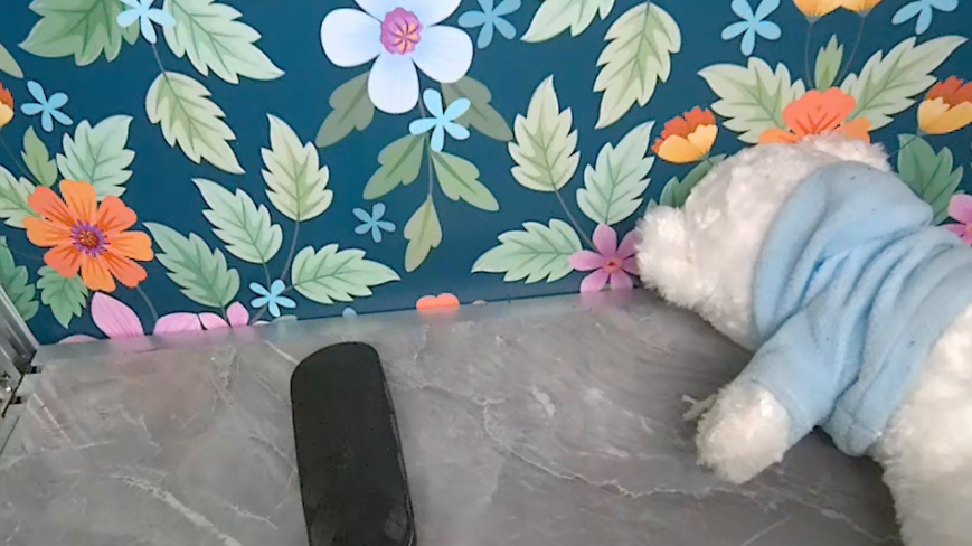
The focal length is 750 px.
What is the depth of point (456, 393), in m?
0.49
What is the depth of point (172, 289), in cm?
55.1
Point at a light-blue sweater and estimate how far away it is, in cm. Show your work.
Pixel: (868, 280)
Edges: (772, 391), (928, 206)
Apparent size = √((928 − 772)² + (391 − 206)²) = 242 px
Real size ≈ 11.6 cm
Distance = focal length × real size / apparent size = 750 × 11.6 / 242 = 36.0 cm
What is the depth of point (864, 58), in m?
0.43
